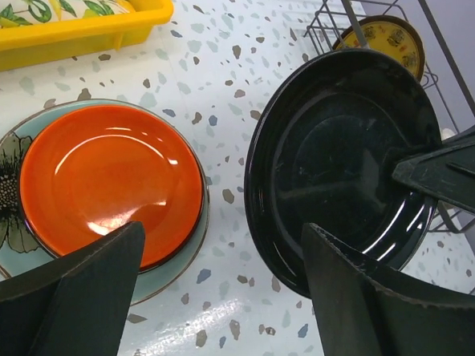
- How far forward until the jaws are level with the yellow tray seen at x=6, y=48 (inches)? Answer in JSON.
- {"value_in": 6.5}
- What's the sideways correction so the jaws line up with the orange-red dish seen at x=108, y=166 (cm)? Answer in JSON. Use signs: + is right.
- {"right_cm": -11.1}
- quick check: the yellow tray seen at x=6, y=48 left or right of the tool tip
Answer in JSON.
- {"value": "left"}
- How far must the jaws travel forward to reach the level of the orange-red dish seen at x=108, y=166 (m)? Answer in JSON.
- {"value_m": 0.120}
